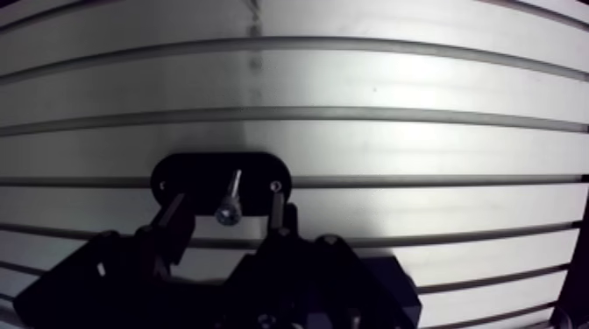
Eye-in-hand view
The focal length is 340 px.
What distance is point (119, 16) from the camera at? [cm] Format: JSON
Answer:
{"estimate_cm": 21.3}
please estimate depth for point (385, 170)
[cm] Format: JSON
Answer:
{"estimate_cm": 24.1}
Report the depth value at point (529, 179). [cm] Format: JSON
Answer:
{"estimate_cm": 24.8}
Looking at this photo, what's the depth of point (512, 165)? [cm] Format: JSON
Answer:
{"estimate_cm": 23.9}
